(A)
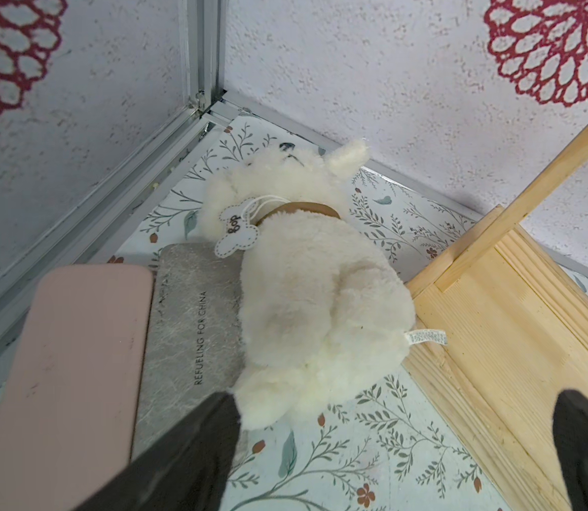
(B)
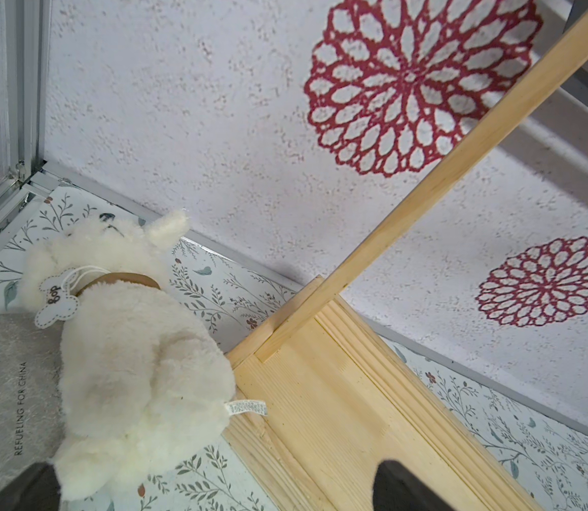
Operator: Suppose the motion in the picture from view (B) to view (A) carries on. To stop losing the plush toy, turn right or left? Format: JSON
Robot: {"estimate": "right"}
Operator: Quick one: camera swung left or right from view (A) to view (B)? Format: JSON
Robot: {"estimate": "right"}
